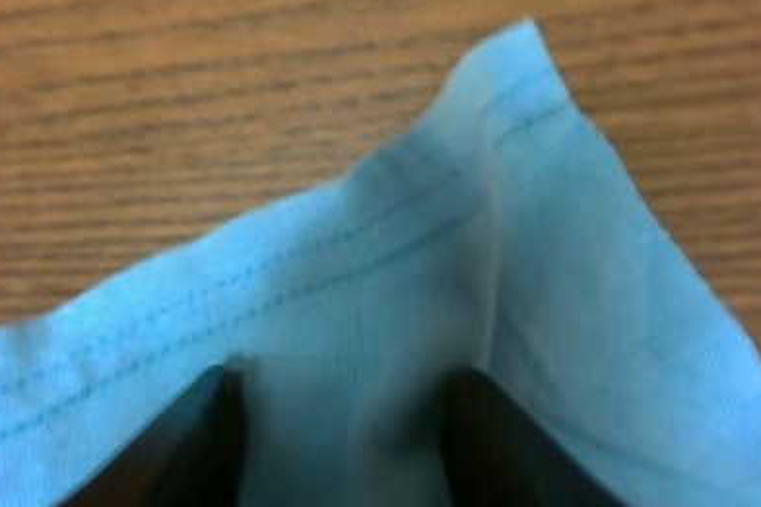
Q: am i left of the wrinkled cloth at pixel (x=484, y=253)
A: Yes.
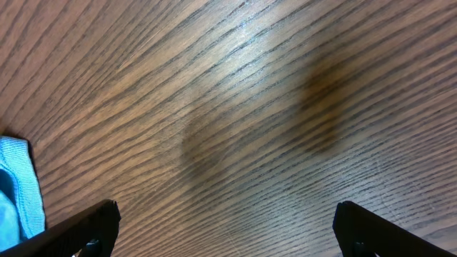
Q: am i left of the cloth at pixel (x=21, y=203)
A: No.
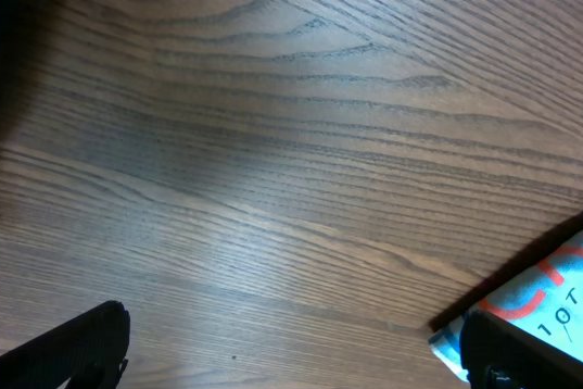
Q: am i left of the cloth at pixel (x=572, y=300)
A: Yes.
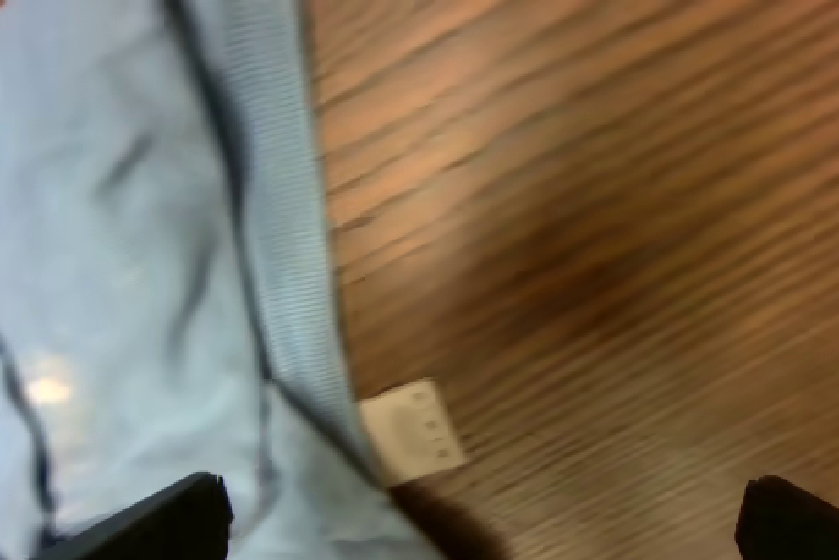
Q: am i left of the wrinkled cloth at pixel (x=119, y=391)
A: No.
